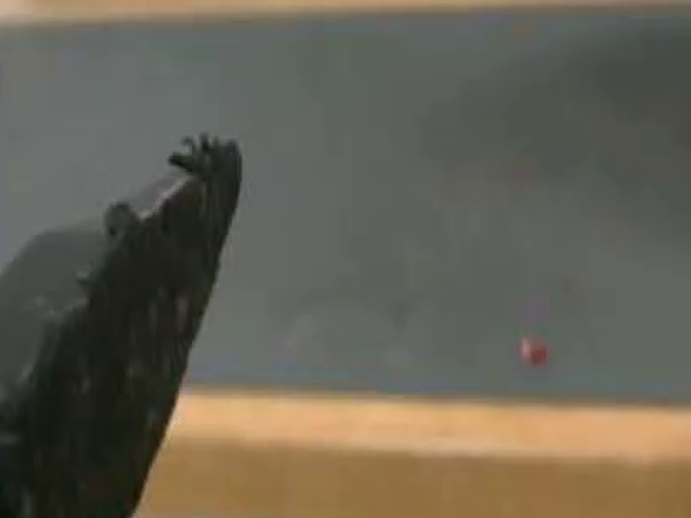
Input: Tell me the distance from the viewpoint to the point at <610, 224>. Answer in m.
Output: About 0.301 meters.
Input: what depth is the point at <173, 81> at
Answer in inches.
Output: The depth is 20.5 inches.
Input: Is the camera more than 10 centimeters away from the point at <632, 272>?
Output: yes
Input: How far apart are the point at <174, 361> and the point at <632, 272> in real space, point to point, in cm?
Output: It comes to 20.2 centimeters.
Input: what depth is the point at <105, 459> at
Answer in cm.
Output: Around 9.6 centimeters.
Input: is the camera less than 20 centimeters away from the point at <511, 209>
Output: no
